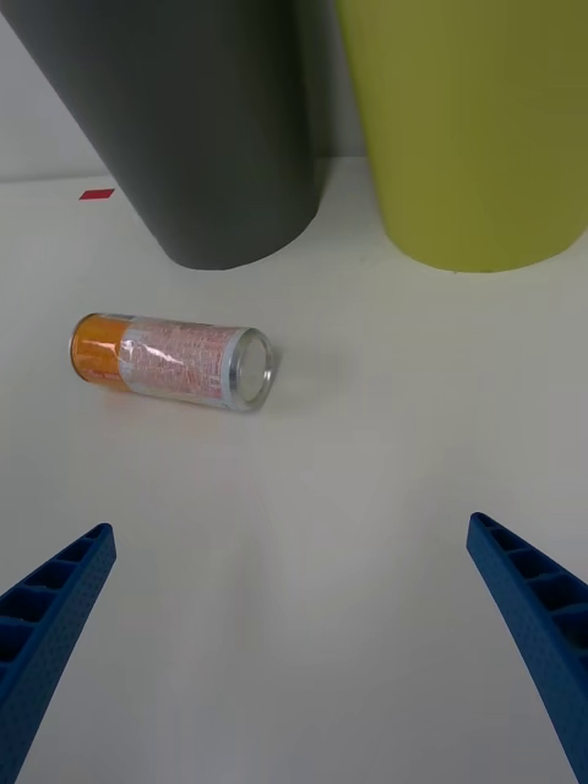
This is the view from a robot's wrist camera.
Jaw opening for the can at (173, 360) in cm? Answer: 5.2 cm
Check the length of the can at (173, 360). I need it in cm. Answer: 14.0 cm
